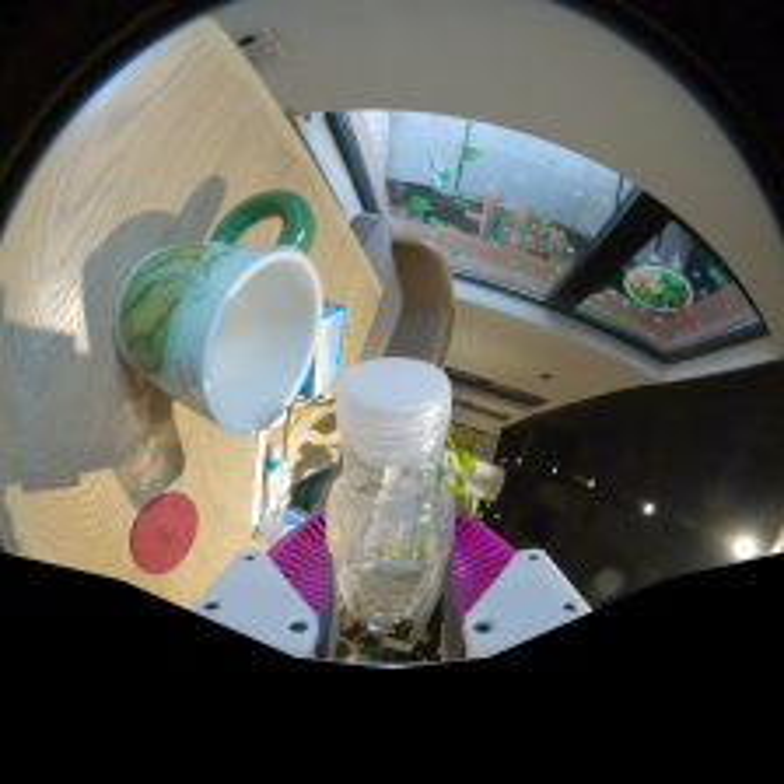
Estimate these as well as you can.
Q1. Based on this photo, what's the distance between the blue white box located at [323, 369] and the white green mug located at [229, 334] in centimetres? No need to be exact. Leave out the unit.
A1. 21

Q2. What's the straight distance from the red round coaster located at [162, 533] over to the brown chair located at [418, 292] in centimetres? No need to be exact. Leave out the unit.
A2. 134

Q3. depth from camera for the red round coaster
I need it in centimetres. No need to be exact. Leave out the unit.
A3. 18

